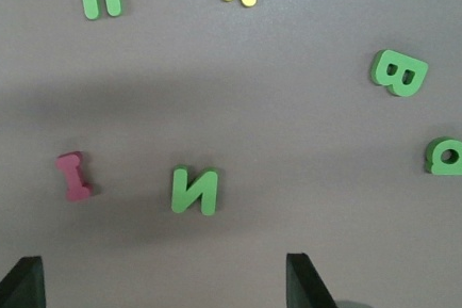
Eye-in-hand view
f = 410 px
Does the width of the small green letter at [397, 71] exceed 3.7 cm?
no
